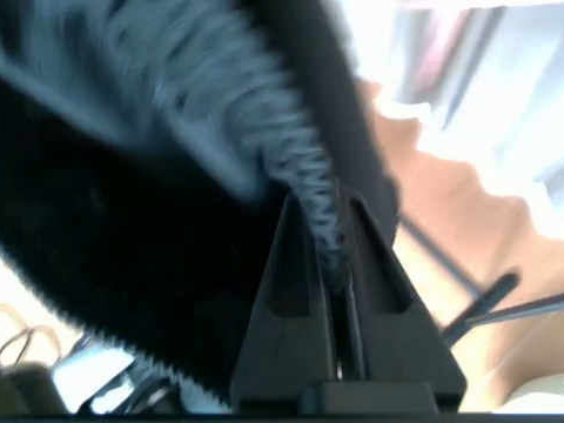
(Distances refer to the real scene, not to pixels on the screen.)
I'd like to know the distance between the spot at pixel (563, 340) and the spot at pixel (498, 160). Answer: 519 millimeters
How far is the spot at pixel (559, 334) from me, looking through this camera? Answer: 1001 millimeters
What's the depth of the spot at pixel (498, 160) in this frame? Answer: 1090 millimeters
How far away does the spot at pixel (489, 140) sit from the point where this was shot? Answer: 1120 millimeters
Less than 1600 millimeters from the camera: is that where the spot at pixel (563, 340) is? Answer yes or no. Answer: yes
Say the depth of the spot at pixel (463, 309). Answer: 1059 millimeters
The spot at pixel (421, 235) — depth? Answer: 1148 millimeters
